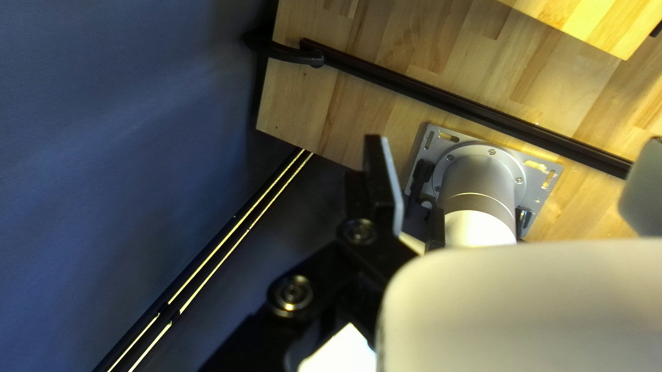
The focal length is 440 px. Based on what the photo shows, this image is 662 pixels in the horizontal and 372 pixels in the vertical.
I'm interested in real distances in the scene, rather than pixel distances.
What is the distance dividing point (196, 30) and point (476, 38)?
0.337 metres

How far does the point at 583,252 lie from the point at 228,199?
0.756 meters

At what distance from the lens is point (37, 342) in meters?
0.452

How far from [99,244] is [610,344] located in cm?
51.4

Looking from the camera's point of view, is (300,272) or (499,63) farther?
(499,63)

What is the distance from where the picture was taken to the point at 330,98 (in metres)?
0.644

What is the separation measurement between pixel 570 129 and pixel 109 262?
590 millimetres

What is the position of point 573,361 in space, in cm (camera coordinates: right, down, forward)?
(3.3, 2.4, 6.1)

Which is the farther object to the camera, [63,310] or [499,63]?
[499,63]

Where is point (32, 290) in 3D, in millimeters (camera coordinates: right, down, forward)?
(-281, 99, 413)

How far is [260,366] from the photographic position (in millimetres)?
83

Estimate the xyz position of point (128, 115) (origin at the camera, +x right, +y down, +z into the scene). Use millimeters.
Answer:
(-207, -72, 439)

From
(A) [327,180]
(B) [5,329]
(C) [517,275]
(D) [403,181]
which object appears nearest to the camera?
(C) [517,275]

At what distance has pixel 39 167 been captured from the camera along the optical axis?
0.359 meters

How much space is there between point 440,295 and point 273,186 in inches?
35.27

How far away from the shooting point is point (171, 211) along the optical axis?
1.997 ft

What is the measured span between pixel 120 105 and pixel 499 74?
444 millimetres

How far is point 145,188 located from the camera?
52.0 centimetres

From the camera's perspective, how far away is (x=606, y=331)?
64 millimetres

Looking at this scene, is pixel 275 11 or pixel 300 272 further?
pixel 275 11

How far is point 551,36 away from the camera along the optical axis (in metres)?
0.509

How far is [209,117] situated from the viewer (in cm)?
59.7

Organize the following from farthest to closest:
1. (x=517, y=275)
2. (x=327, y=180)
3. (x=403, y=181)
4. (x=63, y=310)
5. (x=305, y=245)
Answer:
1. (x=327, y=180)
2. (x=305, y=245)
3. (x=403, y=181)
4. (x=63, y=310)
5. (x=517, y=275)
